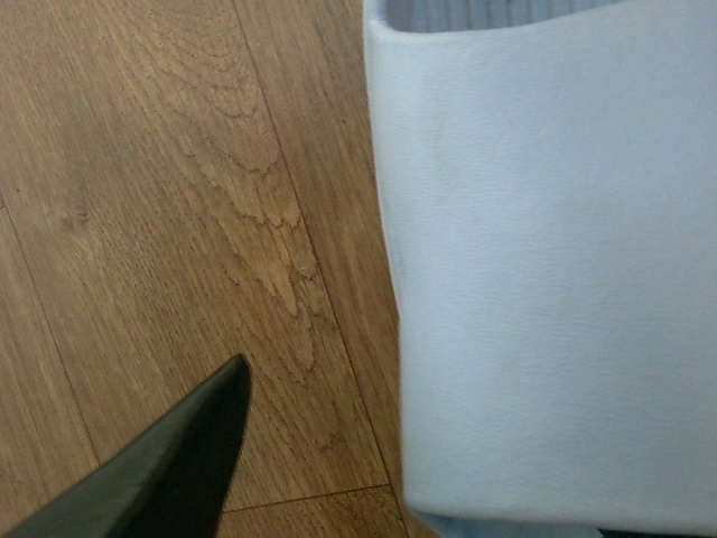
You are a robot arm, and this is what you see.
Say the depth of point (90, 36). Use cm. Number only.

13.9

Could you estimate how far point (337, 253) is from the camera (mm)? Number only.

126

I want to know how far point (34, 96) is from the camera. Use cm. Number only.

14.8

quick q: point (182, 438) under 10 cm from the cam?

yes

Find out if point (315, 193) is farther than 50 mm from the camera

yes

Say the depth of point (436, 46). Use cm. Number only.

8.5

